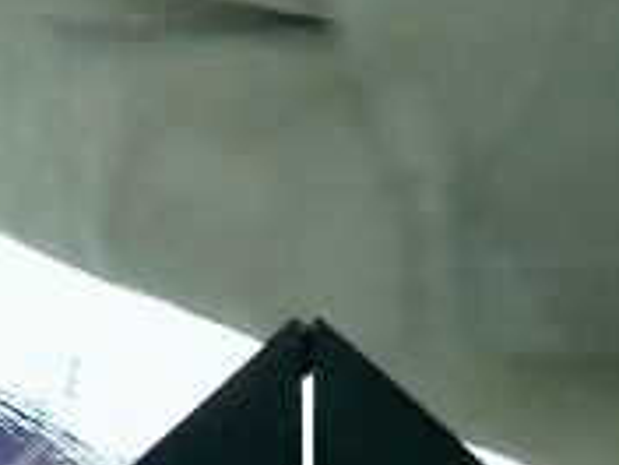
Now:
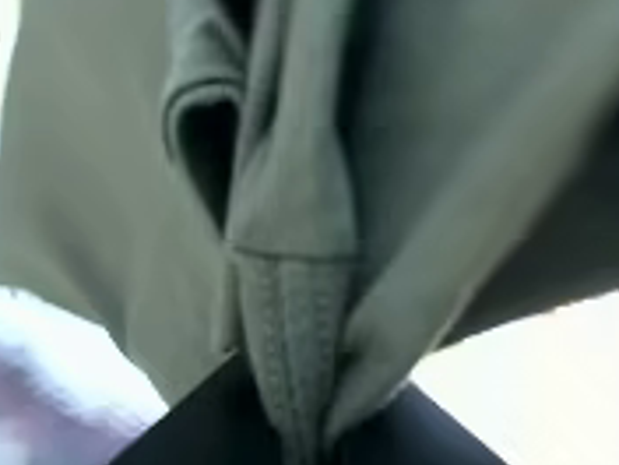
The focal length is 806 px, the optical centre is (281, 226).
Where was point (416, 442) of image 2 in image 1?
on the gripper
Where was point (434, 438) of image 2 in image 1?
on the gripper
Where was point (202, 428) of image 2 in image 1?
on the gripper
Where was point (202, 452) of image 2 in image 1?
on the gripper
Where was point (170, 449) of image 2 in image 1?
on the gripper
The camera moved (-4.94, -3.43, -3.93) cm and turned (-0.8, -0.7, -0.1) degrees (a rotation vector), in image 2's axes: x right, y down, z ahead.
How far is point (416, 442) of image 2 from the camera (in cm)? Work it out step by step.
In image 1: it moves with the camera, so can't triangulate
Depth by eye ≈ 11.2 cm
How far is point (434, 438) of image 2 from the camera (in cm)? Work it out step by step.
In image 1: it moves with the camera, so can't triangulate
Depth by eye ≈ 11.5 cm
